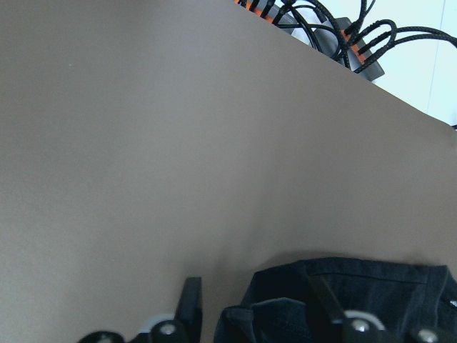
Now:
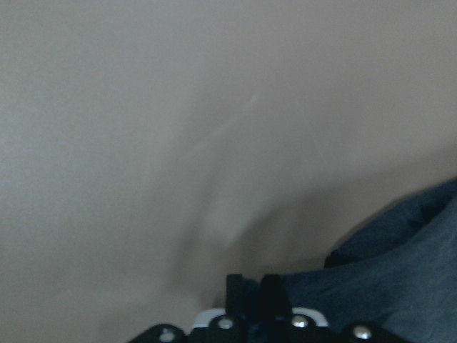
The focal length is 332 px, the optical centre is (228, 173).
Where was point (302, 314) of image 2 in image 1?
on the gripper
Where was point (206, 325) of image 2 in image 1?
on the gripper
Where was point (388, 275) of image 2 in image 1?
out of view
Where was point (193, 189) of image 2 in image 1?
out of view
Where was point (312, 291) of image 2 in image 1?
out of view
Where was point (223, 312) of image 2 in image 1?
on the gripper
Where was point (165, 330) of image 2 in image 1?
on the gripper
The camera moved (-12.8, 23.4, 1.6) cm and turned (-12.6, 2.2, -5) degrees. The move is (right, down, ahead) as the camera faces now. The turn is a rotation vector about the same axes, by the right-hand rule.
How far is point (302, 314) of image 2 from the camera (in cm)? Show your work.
Match in image 1: it moves with the camera, so can't triangulate
Depth ≈ 11.9 cm
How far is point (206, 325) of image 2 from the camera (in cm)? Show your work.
Match in image 1: it moves with the camera, so can't triangulate
Depth ≈ 11.4 cm
